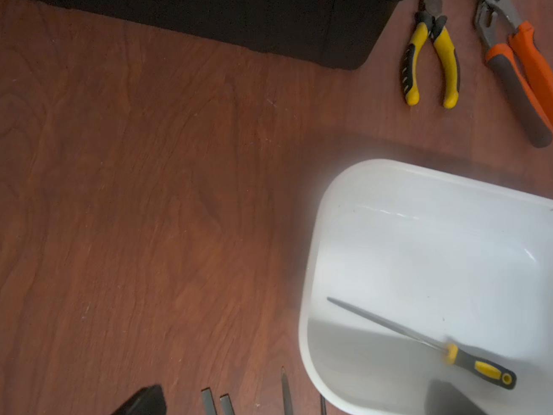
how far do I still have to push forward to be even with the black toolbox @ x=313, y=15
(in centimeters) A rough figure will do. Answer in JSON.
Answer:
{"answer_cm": 21}
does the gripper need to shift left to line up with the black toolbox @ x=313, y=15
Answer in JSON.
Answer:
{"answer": false}
